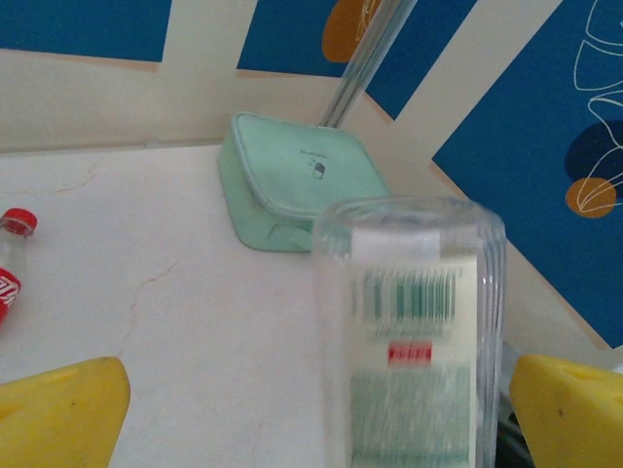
range to the surface at (604, 53) (cm) = 51.0
farther-by the surface at (203, 63) vs the surface at (9, 331) (cm) = 21.6
camera-to-surface at (197, 118) distance (cm) = 65.4
camera depth of the surface at (375, 67) (cm) = 76.0
point-to-point distance the surface at (9, 331)–the surface at (108, 382) (cm) = 37.5
